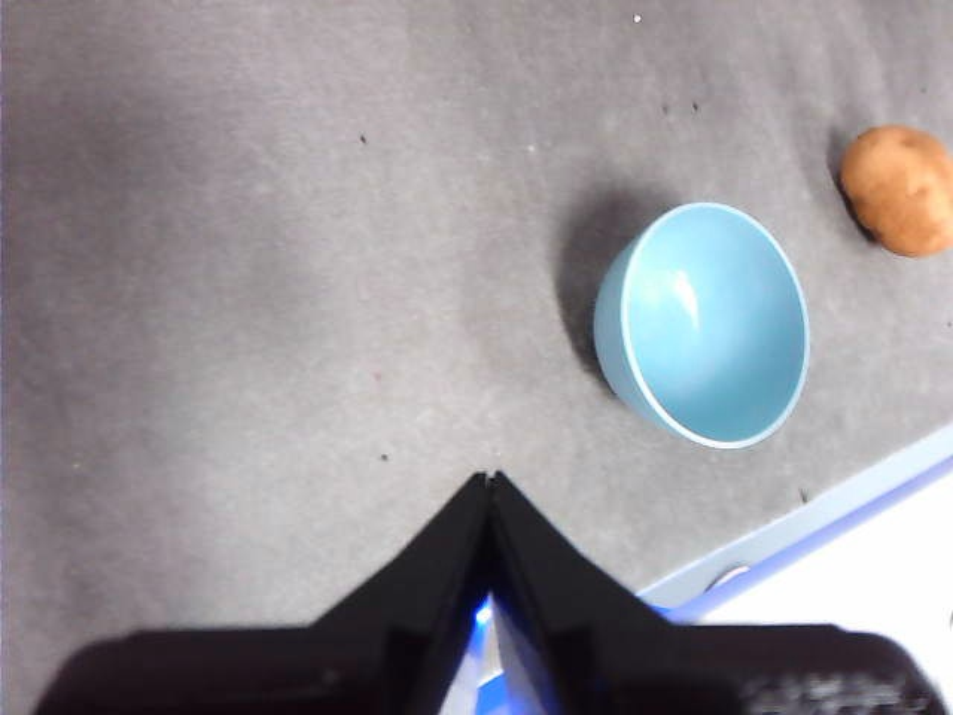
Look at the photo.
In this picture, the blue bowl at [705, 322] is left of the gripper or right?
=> My answer: right.
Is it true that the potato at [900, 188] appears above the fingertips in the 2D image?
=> Yes.
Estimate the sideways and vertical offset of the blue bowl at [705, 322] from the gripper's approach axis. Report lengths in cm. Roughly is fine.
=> The gripper should go 12 centimeters right and 4 centimeters down.
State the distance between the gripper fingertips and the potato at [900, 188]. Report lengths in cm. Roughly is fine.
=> 43 centimeters, roughly.
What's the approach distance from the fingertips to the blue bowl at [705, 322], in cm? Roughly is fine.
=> 26 centimeters in the pointing direction.
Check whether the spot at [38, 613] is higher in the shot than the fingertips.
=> No.
